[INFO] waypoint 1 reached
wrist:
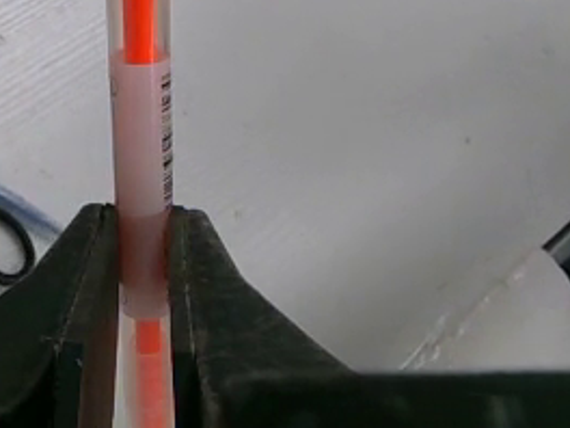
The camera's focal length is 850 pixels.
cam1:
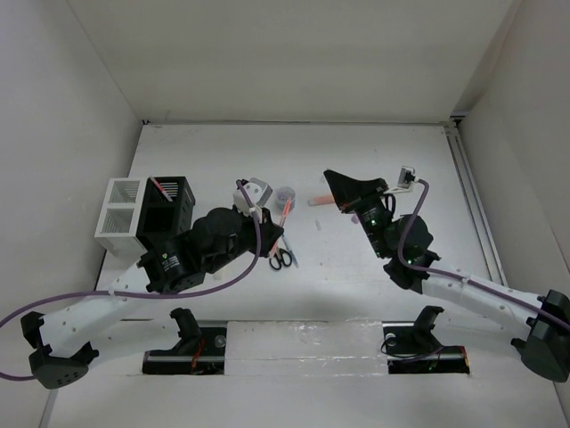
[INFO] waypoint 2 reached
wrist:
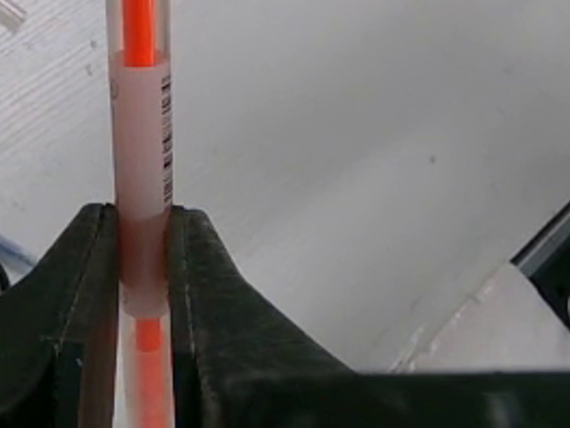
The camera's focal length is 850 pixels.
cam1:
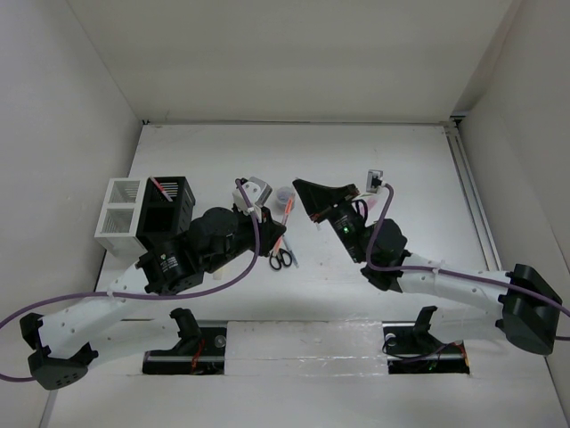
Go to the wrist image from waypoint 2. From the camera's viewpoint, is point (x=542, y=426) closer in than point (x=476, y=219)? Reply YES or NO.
YES

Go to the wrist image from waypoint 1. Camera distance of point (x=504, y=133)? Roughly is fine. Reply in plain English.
That's 20 inches.

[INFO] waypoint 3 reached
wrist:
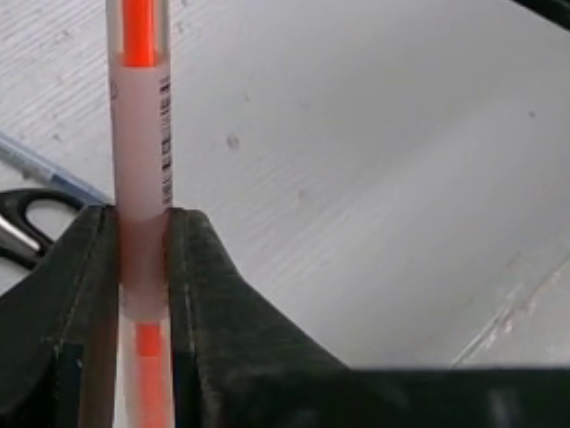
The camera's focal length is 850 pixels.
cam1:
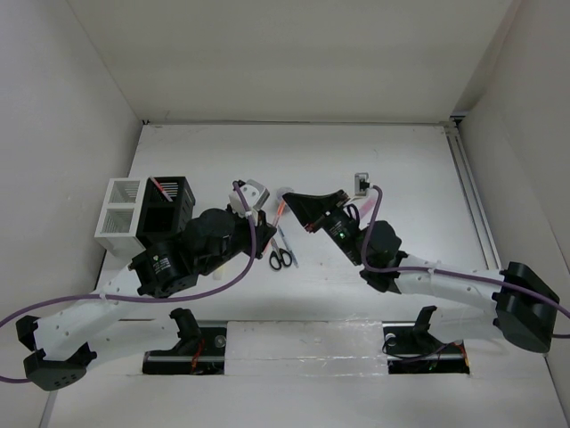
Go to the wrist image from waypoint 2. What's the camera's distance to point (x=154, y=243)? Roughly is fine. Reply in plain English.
Close to 5 inches.

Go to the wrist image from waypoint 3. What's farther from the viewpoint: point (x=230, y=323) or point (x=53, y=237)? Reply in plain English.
The more distant is point (x=53, y=237).

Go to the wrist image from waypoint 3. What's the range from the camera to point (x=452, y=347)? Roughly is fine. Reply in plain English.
18 inches from the camera.

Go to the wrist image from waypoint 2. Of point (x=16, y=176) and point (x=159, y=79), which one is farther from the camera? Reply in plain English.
point (x=16, y=176)

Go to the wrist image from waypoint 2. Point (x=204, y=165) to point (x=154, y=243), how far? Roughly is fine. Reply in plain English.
roughly 13 inches

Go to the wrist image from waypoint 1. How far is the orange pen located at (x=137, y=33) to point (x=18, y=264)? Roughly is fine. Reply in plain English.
The distance is about 11 inches.

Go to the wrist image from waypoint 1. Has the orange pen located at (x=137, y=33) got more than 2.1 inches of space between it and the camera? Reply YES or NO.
YES

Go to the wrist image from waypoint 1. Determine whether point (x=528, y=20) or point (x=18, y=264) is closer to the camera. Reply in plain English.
Point (x=18, y=264) is in front.

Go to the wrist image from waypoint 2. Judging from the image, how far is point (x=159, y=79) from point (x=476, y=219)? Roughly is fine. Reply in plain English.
Around 16 inches, point to point.

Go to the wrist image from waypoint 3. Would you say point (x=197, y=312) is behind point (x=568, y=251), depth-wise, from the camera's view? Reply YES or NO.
NO

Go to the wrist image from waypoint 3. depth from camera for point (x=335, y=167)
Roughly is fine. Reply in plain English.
It's about 18 inches away.

